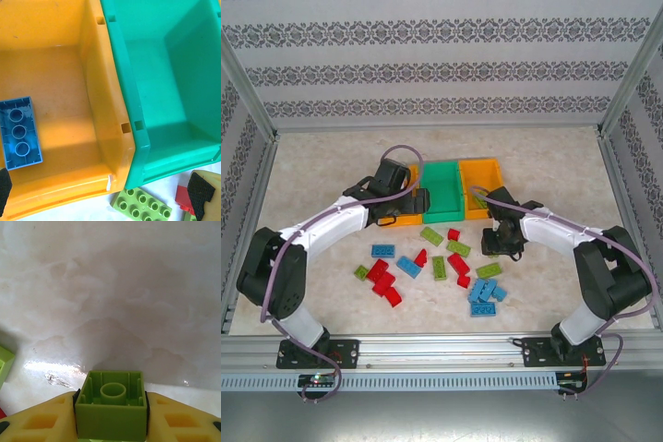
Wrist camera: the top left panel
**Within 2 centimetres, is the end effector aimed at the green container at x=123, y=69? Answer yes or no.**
no

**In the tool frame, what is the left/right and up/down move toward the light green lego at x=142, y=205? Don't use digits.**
five centimetres right, ten centimetres down

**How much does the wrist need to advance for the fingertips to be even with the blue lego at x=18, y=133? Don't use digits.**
seven centimetres

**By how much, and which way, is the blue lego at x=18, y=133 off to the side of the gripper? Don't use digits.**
seven centimetres left

